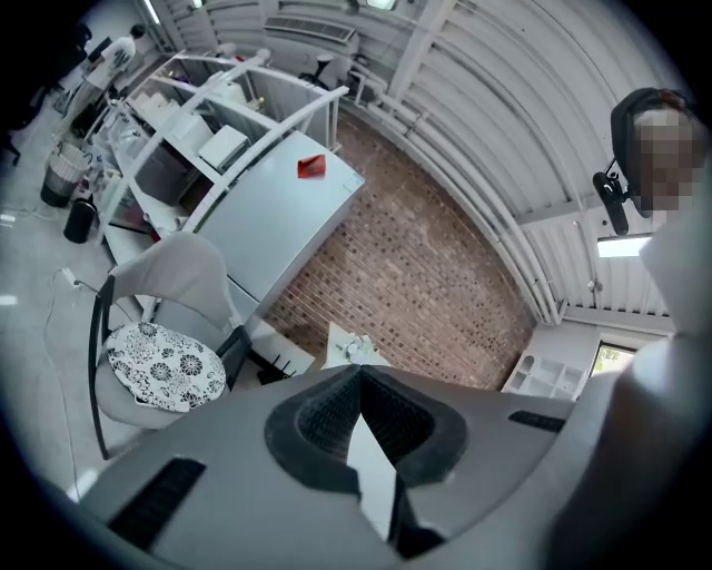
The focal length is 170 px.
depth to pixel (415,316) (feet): 5
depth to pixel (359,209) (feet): 5
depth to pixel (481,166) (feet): 5
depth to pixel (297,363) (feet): 4
